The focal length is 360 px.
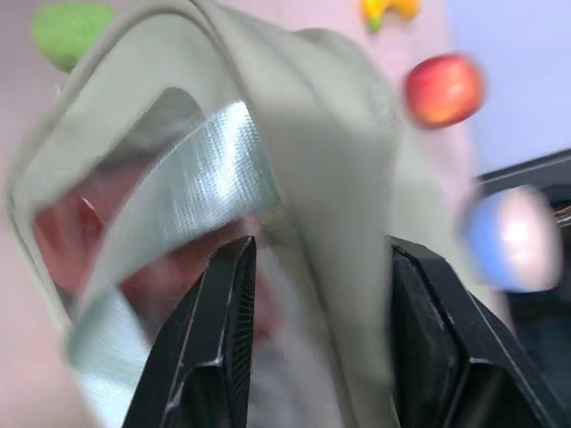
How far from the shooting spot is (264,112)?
73mm

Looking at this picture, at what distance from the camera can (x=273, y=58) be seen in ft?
0.260

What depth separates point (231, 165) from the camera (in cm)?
8.0

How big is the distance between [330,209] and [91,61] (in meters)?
0.097

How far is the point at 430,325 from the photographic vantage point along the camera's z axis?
63 mm

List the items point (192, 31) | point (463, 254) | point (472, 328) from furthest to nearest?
point (463, 254) > point (192, 31) > point (472, 328)

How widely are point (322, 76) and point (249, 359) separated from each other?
66mm

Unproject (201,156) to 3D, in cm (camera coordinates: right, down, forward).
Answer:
(-1.9, -1.3, 8.1)

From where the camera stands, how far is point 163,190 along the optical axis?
0.279 ft

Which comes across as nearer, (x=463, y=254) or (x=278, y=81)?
(x=278, y=81)

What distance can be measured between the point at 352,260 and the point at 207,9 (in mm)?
66

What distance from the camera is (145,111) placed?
10.3 centimetres

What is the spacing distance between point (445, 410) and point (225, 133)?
0.223ft

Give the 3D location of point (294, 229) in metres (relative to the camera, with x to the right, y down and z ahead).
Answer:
(0.002, 0.003, 0.075)

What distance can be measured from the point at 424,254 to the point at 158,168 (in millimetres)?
63

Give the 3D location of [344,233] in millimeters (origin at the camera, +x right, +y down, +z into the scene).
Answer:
(12, 4, 73)

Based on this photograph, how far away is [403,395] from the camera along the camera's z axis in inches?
2.72

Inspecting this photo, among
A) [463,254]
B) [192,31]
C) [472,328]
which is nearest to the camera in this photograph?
[472,328]

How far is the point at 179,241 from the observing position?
0.283 feet

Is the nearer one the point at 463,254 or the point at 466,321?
the point at 466,321

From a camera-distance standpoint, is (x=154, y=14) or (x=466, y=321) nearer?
(x=466, y=321)

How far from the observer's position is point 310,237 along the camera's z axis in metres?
0.074
